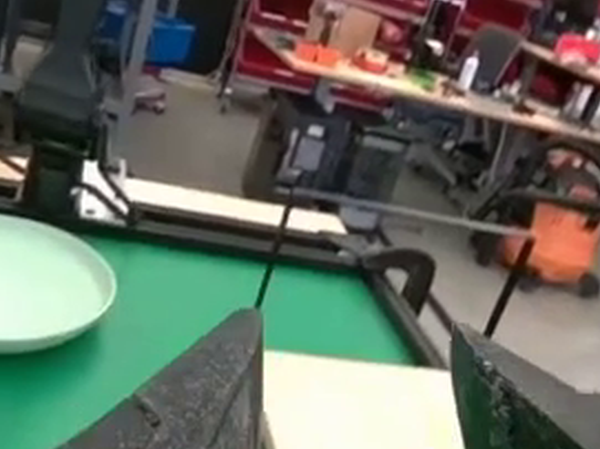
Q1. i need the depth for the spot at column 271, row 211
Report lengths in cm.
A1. The spot at column 271, row 211 sits about 87.7 centimetres away.

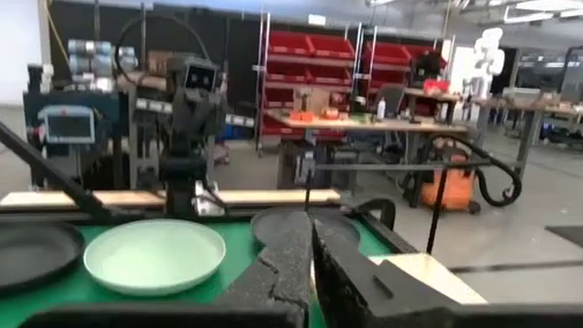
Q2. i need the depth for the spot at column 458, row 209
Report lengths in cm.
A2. The spot at column 458, row 209 sits about 311.0 centimetres away.

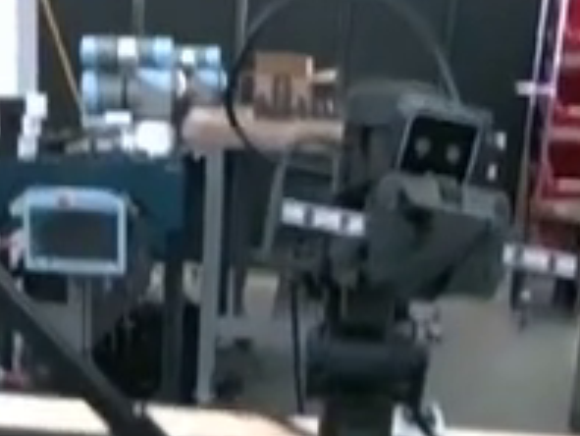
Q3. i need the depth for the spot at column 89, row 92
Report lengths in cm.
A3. The spot at column 89, row 92 sits about 259.7 centimetres away.

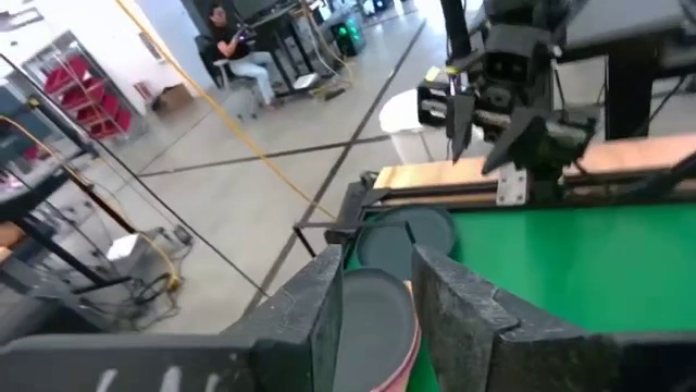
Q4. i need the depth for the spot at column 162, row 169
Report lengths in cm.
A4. The spot at column 162, row 169 sits about 407.6 centimetres away.

